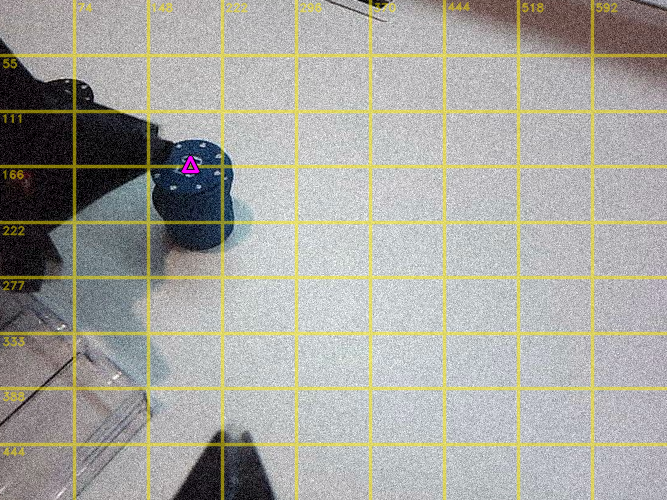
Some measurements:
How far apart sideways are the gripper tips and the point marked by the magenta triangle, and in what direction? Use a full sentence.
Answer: In the left-right direction, the point marked by the magenta triangle is displaced from the claw by 4.2 centimeters left.
